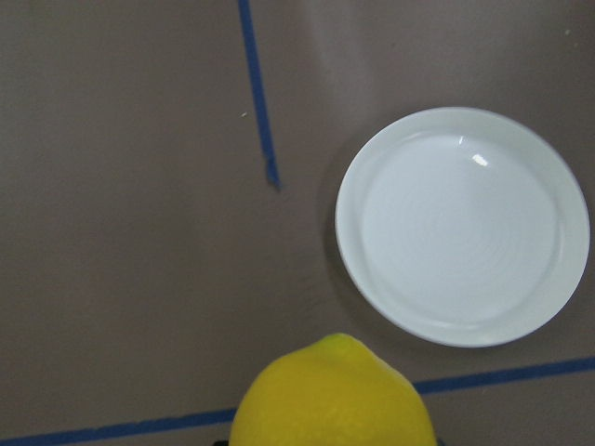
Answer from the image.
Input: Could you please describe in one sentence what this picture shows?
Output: A round white plate sits on a brownish-grey surface marked with blue lines, with a rounded yellow object at the bottom edge of the view.
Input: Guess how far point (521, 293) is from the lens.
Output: about 0.324 metres
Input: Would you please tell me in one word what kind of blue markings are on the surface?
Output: Lines
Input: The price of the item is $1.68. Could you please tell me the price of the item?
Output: The item's price is $1.68.
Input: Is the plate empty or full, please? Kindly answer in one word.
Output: Empty
